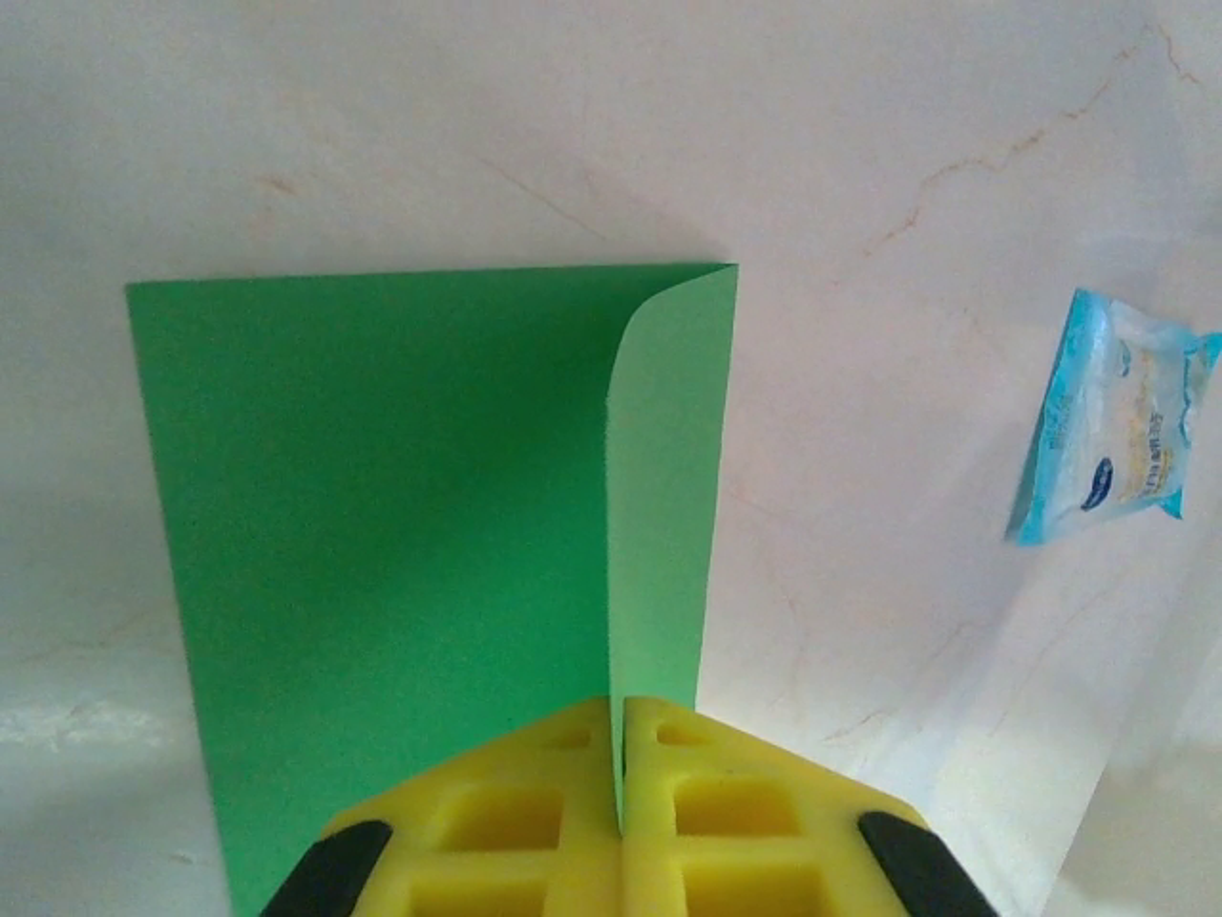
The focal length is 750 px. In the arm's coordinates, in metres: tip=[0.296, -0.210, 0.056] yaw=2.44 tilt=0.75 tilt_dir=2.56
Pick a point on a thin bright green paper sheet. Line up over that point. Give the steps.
Thin bright green paper sheet: at (384, 554)
Going straight down, the gripper lands at: (465, 619)
Error right in the image ≈ -0.011 m
Error up in the image ≈ 0.015 m
Image right, in the arm's axes = (cos(yaw), sin(yaw)) = (cos(2.44), sin(2.44)) = (-0.764, 0.645)
Image up, in the arm's axes = (-sin(yaw), cos(yaw)) = (-0.645, -0.764)
Move = error right × image right + error up × image up = -0.011 × (-0.764, 0.645) + 0.015 × (-0.645, -0.764) = (-0.001, -0.019) m
Target = tip + move = (0.296, -0.210) + (-0.001, -0.019) = (0.295, -0.229) m
Length of the move = √((-0.001)² + (-0.019)²) = 0.019 m
Already lined up (within 0.02 m)? 0.019 < 0.02, so yes
